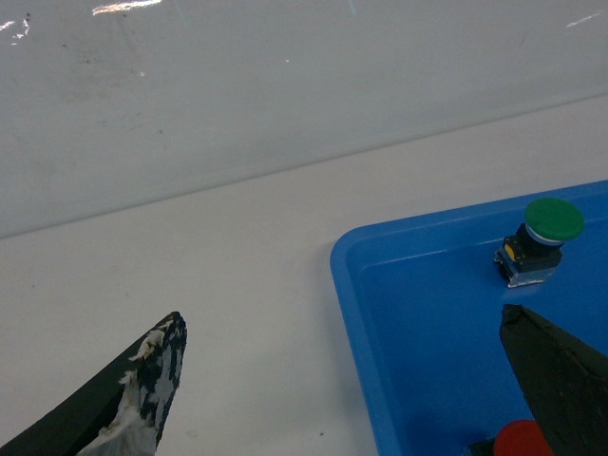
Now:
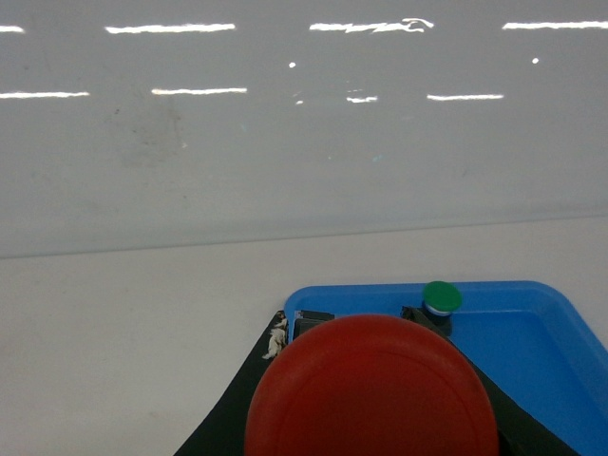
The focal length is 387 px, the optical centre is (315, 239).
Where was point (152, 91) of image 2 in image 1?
out of view
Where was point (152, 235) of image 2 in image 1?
[130, 189]
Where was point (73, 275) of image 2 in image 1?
[41, 259]
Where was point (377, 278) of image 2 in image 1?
[433, 201]
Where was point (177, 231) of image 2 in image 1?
[161, 179]
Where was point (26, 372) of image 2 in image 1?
[10, 404]
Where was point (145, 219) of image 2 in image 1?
[116, 171]
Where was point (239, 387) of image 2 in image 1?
on the gripper
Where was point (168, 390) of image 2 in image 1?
[204, 397]
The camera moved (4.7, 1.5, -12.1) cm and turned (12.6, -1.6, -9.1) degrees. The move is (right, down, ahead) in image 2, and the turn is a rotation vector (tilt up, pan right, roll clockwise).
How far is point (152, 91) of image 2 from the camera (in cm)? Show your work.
In image 1: out of view, so can't triangulate
Estimated depth: about 48.0 cm
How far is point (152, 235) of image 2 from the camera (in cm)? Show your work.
In image 1: (130, 189)
Lens distortion: small
Corrected for the turn = (130, 189) rotated by (-12.6, 1.6, 9.1) degrees = (148, 247)
Disparity in y = 247 - 235 = 12 px
Pixels from centre = 247 - 239 = 8 px
Depth = (focal length * move down - pixels from centre * move ahead) / disparity = (387 * 1.5 - 8 * (-12.1)) / 12 = (580.5 - (-96.8)) / 12 = 677.3 / 12 = 56.4 cm
